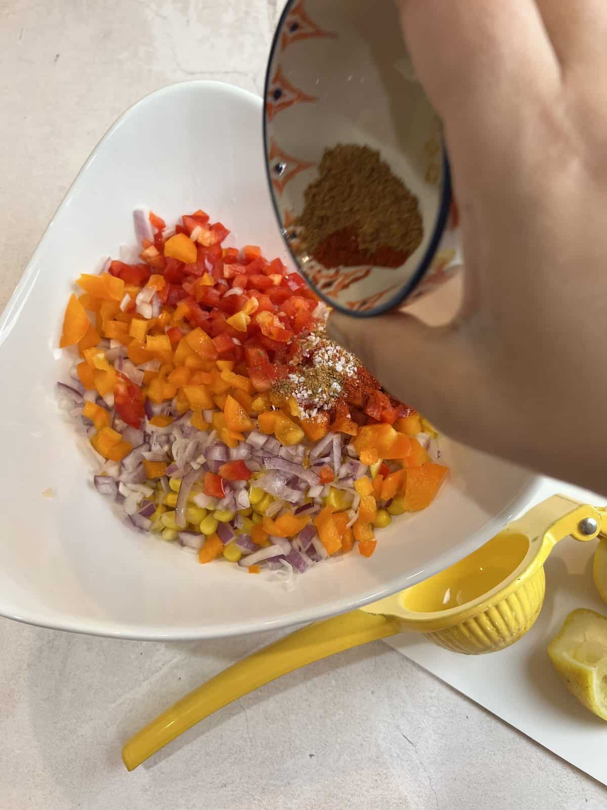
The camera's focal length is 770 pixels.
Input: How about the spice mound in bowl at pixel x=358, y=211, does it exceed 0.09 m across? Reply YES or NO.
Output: NO
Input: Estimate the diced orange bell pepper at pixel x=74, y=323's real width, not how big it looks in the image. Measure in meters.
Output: 0.011 m
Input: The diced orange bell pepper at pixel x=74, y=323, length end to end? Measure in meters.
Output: 0.021 m
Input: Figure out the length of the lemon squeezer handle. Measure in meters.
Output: 0.131 m
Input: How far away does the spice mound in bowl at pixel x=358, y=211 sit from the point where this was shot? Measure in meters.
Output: 0.227 m
